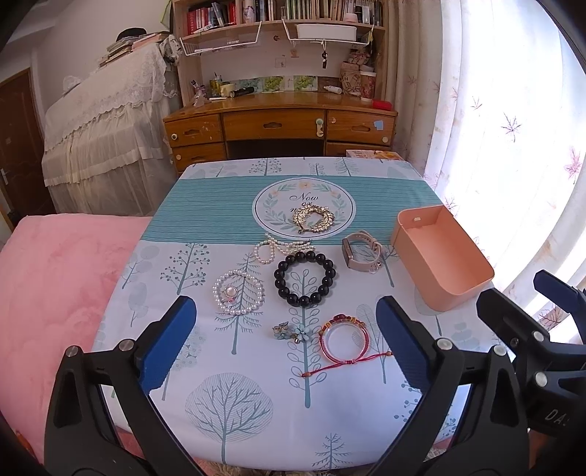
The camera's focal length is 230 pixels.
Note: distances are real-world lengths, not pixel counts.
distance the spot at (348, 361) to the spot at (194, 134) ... 118.2 centimeters.
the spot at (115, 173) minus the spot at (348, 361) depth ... 85.5 centimeters.
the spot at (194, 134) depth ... 103.4 centimeters.
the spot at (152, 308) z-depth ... 27.7 centimeters.
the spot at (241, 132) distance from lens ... 102.6 centimeters.
